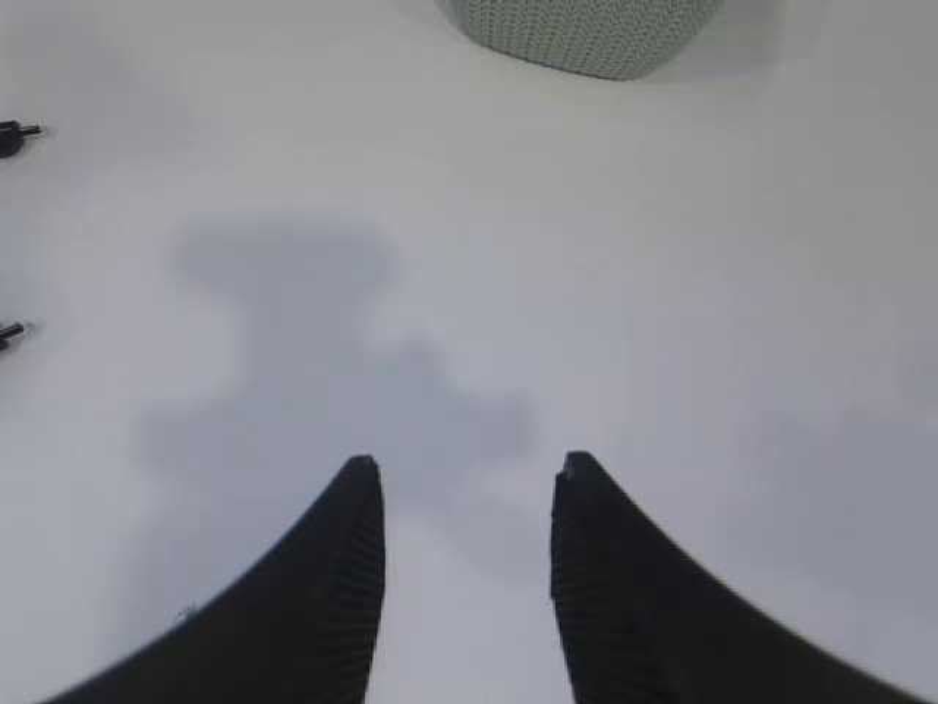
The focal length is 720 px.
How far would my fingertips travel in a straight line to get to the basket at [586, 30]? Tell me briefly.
Estimated at 28.8 centimeters.

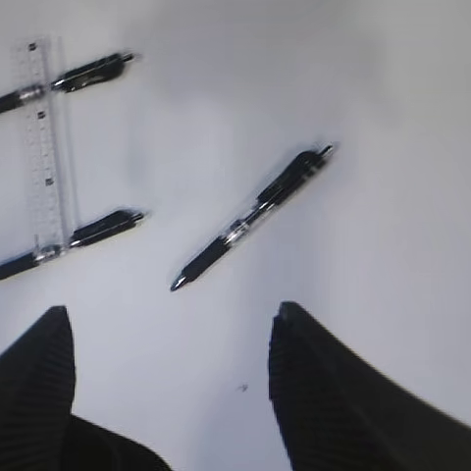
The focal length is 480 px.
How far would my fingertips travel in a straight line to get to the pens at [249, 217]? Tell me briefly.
Estimated at 21.1 centimeters.

